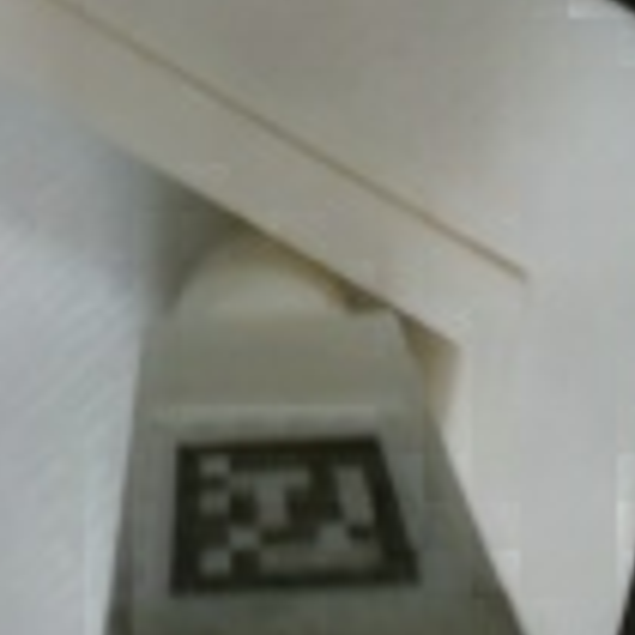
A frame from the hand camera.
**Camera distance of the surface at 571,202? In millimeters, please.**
117 millimeters

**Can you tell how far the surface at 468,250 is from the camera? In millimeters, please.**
116 millimeters

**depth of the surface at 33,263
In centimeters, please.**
14 centimeters

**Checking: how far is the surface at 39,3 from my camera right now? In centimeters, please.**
11 centimeters

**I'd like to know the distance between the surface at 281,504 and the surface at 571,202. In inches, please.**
2 inches

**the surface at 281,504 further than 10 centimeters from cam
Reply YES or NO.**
NO

